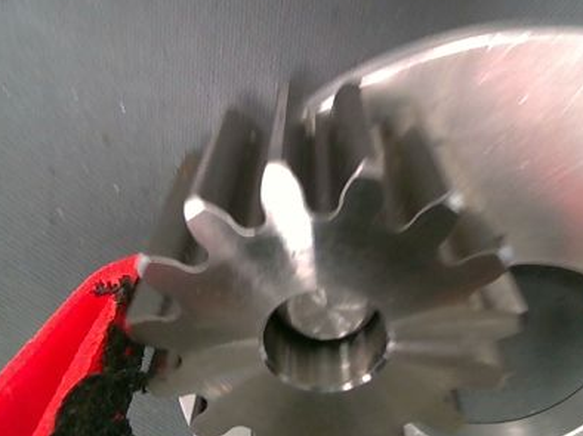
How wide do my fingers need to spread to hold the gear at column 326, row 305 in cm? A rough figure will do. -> 5 centimeters
